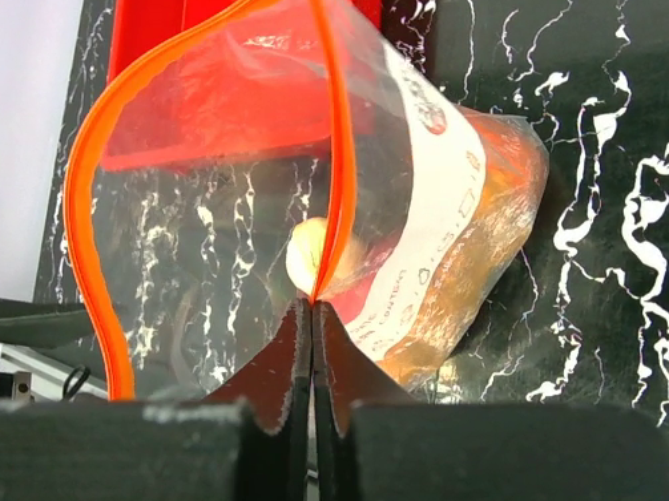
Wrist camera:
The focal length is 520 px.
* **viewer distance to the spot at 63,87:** 72.2 centimetres
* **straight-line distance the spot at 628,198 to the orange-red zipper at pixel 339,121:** 26.7 centimetres
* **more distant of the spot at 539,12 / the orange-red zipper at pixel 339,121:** the spot at 539,12
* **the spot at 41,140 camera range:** 72.3 centimetres
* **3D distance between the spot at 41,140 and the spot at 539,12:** 66.4 centimetres
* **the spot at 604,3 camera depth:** 35.0 centimetres
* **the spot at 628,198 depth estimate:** 33.0 centimetres
